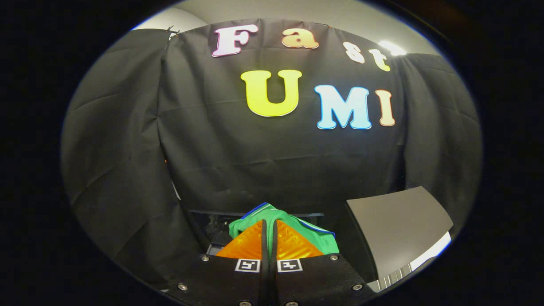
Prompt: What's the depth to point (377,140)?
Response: approximately 781mm

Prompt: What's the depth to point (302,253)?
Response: approximately 74mm

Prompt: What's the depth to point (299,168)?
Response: approximately 846mm

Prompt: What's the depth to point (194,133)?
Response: approximately 664mm

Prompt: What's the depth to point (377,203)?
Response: approximately 318mm

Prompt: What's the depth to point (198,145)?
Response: approximately 690mm

